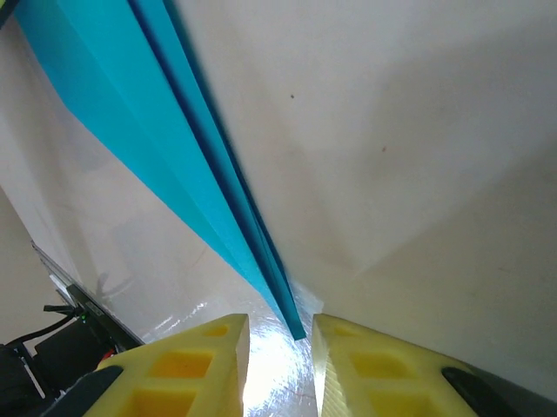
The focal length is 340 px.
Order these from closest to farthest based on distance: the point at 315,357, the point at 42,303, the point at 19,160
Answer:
the point at 315,357 < the point at 19,160 < the point at 42,303

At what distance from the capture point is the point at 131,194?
14.7 centimetres

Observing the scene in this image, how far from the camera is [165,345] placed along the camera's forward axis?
0.238 ft

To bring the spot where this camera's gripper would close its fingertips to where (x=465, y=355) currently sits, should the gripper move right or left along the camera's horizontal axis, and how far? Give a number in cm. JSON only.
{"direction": "right", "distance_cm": 3.4}

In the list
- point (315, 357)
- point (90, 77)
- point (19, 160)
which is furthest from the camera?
point (19, 160)

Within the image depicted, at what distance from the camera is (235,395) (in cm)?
7.2

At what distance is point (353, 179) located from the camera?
6.3 cm

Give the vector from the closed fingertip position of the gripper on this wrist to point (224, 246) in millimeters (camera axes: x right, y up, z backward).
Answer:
(-18, 22, -13)

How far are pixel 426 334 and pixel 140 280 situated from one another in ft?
0.572

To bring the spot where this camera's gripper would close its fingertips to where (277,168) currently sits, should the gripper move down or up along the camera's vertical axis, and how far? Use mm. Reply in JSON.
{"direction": "up", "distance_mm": 43}

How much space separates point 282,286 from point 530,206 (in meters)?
0.062

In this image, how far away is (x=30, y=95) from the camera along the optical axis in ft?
0.615

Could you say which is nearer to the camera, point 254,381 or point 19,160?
point 254,381

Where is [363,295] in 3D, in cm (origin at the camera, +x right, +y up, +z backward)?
(1.9, -1.9, -7.5)

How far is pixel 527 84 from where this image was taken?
0.040 metres

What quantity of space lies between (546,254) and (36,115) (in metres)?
0.239

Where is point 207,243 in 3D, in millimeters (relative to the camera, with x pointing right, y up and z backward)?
(-23, -12, -116)

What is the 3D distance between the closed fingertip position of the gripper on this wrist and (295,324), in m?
0.005

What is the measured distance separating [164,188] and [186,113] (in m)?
0.040

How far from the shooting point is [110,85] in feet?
0.359

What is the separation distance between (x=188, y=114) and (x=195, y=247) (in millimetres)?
56

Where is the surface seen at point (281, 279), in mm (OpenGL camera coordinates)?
(1, -19, -93)

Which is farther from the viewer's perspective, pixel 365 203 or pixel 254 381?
pixel 254 381

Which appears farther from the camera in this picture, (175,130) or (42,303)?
(42,303)

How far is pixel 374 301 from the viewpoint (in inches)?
2.90

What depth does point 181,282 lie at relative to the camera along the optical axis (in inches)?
6.04

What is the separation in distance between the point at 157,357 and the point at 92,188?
5.65 inches
